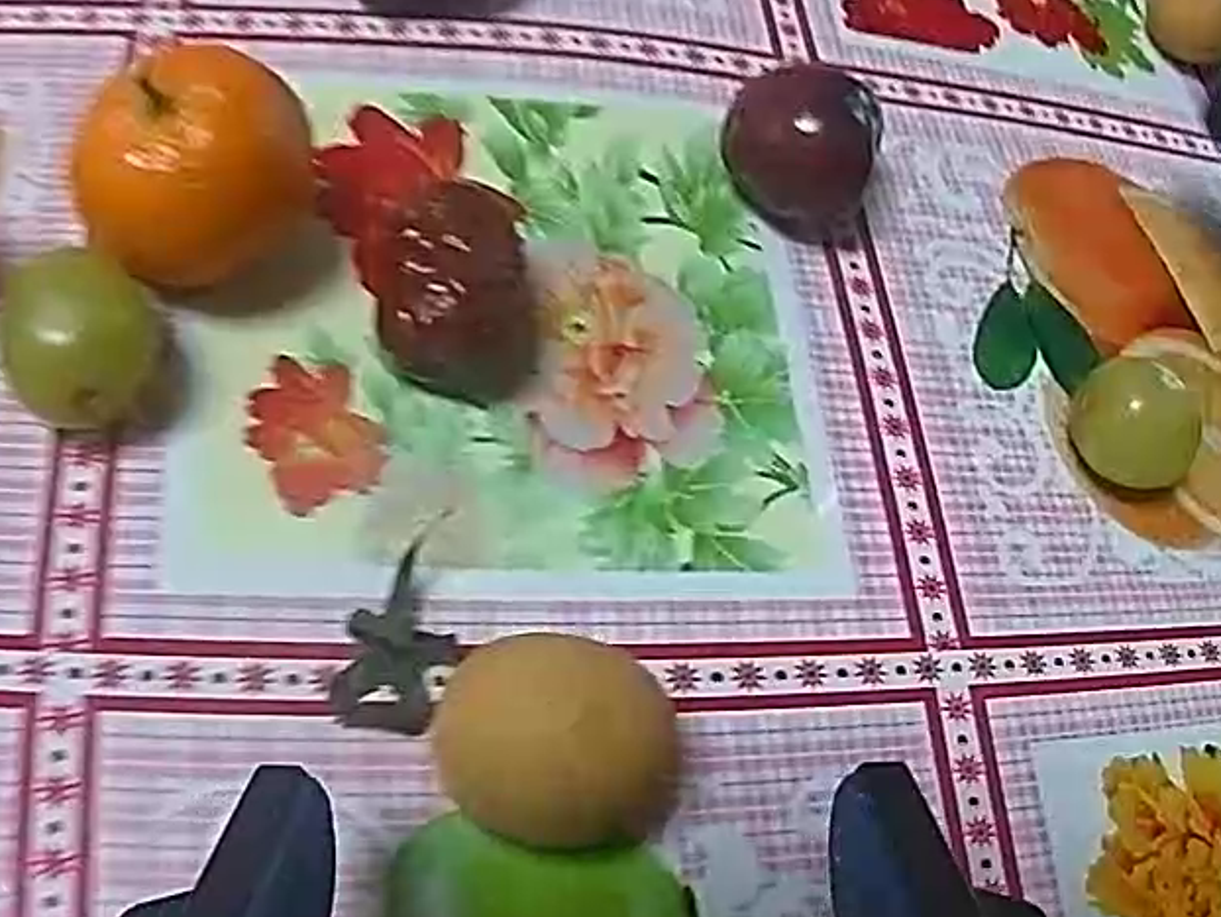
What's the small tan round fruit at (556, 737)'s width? 2.9 centimetres
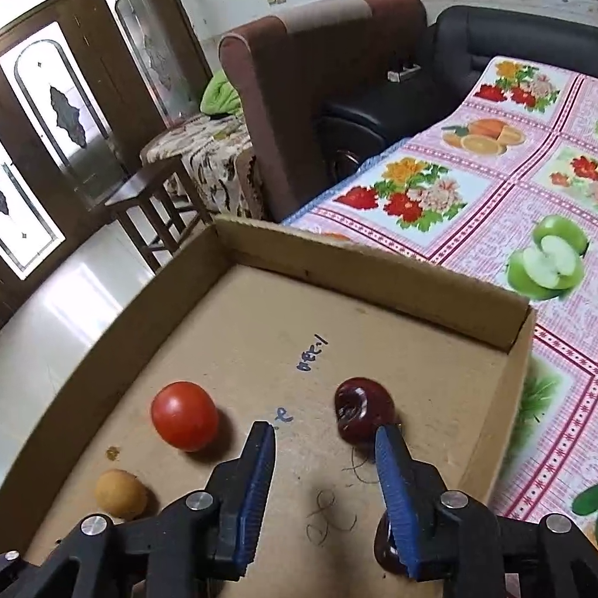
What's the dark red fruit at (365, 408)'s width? 2.4 centimetres
